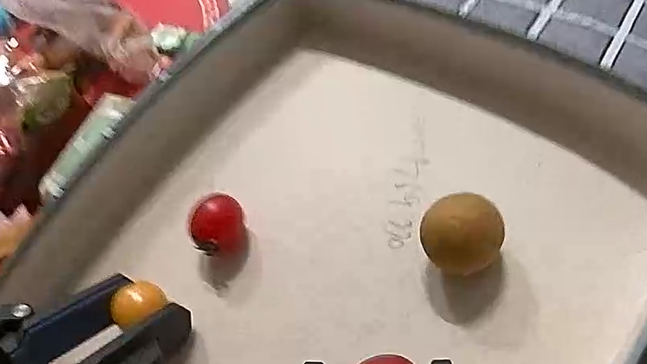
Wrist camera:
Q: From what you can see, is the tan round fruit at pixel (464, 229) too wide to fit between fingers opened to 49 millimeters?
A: No.
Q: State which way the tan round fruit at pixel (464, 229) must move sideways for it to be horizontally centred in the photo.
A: Left.
